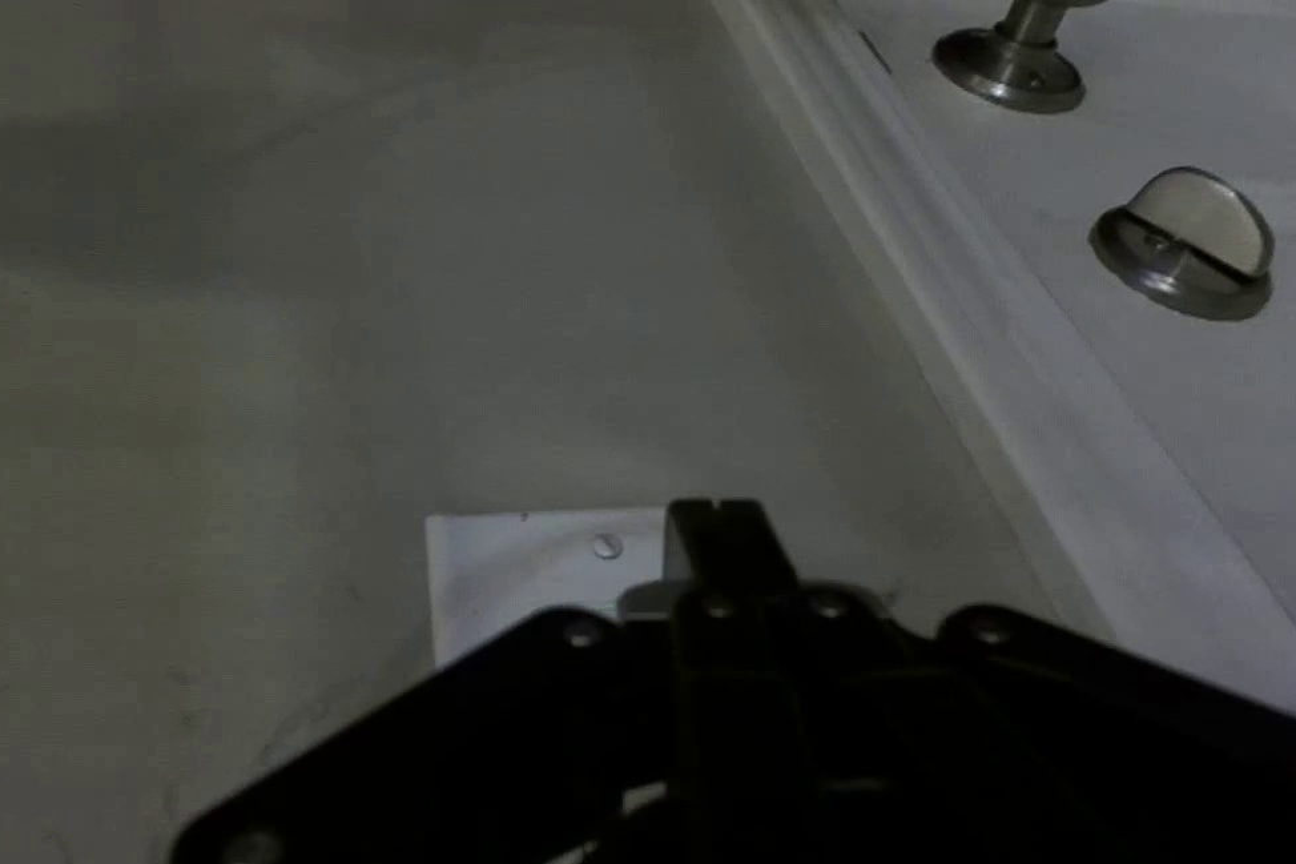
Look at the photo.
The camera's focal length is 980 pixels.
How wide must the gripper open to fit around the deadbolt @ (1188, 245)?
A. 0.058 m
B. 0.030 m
A.
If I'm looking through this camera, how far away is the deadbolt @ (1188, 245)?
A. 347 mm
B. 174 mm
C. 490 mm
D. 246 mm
A.
